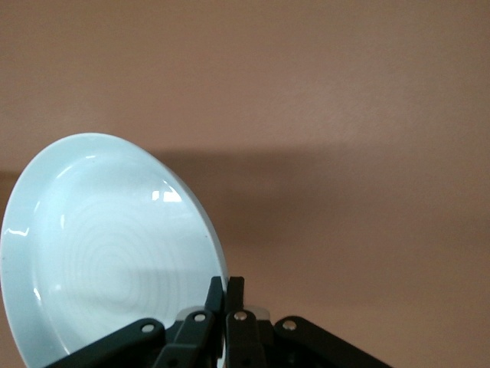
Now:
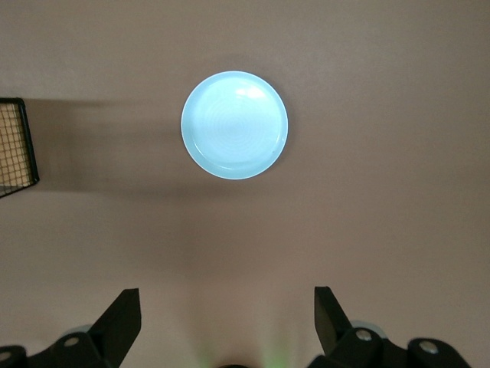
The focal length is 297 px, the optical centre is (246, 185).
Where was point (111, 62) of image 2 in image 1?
[43, 125]
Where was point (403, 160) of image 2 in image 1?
[462, 279]
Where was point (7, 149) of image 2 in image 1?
out of view
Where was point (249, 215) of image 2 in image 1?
hidden
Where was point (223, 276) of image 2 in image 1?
out of view
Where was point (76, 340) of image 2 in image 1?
on the gripper
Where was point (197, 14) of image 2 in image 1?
[154, 64]
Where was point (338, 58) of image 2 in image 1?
[354, 124]
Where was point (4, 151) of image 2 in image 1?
out of view
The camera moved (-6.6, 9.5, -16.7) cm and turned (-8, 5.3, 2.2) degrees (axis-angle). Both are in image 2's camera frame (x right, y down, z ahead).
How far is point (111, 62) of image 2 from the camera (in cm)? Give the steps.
Same point in image 1: (43, 125)
Lens distortion: small
Without the rotation = (43, 125) rotated by (8, -5.3, -2.2) degrees = (-13, 83)
Shift in x = -13 - 111 = -124 px
Pixels from centre = -13 - 246 = -259 px
Depth = (focal length × move right - pixels from centre × move ahead) / shift = (297 × (-6.6) - (-259) × (-16.7)) / (-124) = (-1960.2 - 4325.3) / (-124) = -6285.5 / (-124) = 50.7 cm
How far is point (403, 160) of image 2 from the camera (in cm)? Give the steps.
Same point in image 1: (462, 279)
Lens distortion: small
Without the rotation = (462, 279) rotated by (8, -5.3, -2.2) degrees = (419, 224)
Shift in y = 224 - 160 = 64 px
Pixels from centre = 224 - 185 = 39 px
Depth = (focal length × move down - pixels from centre × move ahead) / shift = (297 × 9.5 - 39 × (-16.7)) / 64 = (2821.5 - (-651.3)) / 64 = 3472.8 / 64 = 54.3 cm
